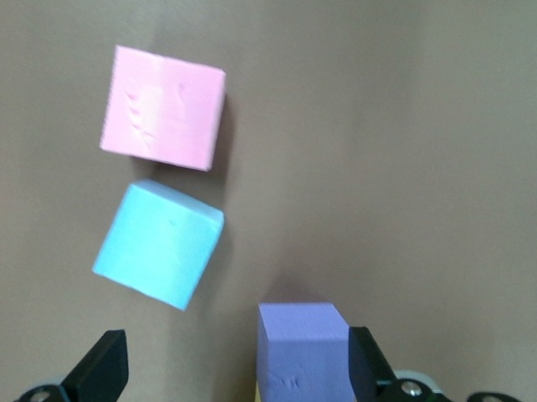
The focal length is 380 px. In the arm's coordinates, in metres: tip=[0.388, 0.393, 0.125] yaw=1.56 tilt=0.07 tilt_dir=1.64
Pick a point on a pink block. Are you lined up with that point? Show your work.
Pink block: pixel (166, 101)
Going straight down, the gripper lands at: (235, 256)
Error right in the picture ≈ -0.038 m
Error up in the picture ≈ 0.111 m
Picture right, in the arm's axes = (cos(yaw), sin(yaw)) = (cos(1.56), sin(1.56)) = (0.011, 1.000)
Picture up, in the arm's axes = (-sin(yaw), cos(yaw)) = (-1.000, 0.011)
Move = error right × picture right + error up × picture up = -0.038 × (0.011, 1.000) + 0.111 × (-1.000, 0.011) = (-0.111, -0.037) m
Goal = tip + move = (0.388, 0.393) + (-0.111, -0.037) = (0.277, 0.356) m
Length of the move = √((-0.111)² + (-0.037)²) = 0.117 m
Lined up (within 0.02 m)? 0.117 ≥ 0.02, so no
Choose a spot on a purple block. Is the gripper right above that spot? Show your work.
Purple block: pixel (302, 365)
Going straight down, the gripper lands at: (235, 256)
Error right in the picture ≈ 0.042 m
Error up in the picture ≈ -0.058 m
Picture right, in the arm's axes = (cos(yaw), sin(yaw)) = (cos(1.56), sin(1.56)) = (0.011, 1.000)
Picture up, in the arm's axes = (-sin(yaw), cos(yaw)) = (-1.000, 0.011)
Move = error right × picture right + error up × picture up = 0.042 × (0.011, 1.000) + (-0.058) × (-1.000, 0.011) = (0.058, 0.041) m
Goal = tip + move = (0.388, 0.393) + (0.058, 0.041) = (0.446, 0.434) m
Length of the move = √(0.058² + 0.041²) = 0.071 m
Lined up (within 0.02 m)? 0.071 ≥ 0.02, so no
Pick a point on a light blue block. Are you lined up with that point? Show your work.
Light blue block: pixel (164, 234)
Going straight down, the gripper lands at: (235, 256)
Error right in the picture ≈ -0.042 m
Error up in the picture ≈ 0.031 m
Picture right, in the arm's axes = (cos(yaw), sin(yaw)) = (cos(1.56), sin(1.56)) = (0.011, 1.000)
Picture up, in the arm's axes = (-sin(yaw), cos(yaw)) = (-1.000, 0.011)
Move = error right × picture right + error up × picture up = -0.042 × (0.011, 1.000) + 0.031 × (-1.000, 0.011) = (-0.031, -0.042) m
Goal = tip + move = (0.388, 0.393) + (-0.031, -0.042) = (0.357, 0.351) m
Length of the move = √((-0.031)² + (-0.042)²) = 0.052 m
Lined up (within 0.02 m)? 0.052 ≥ 0.02, so no
